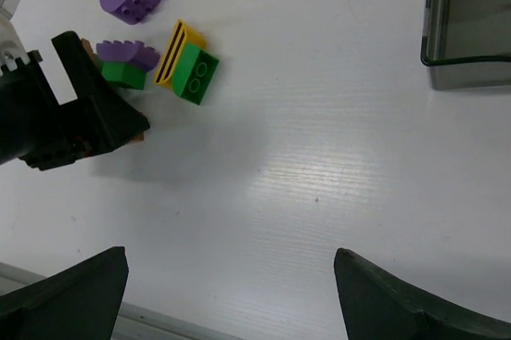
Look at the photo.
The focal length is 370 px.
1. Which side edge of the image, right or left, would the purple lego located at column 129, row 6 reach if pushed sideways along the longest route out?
right
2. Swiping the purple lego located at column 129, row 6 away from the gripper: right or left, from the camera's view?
left
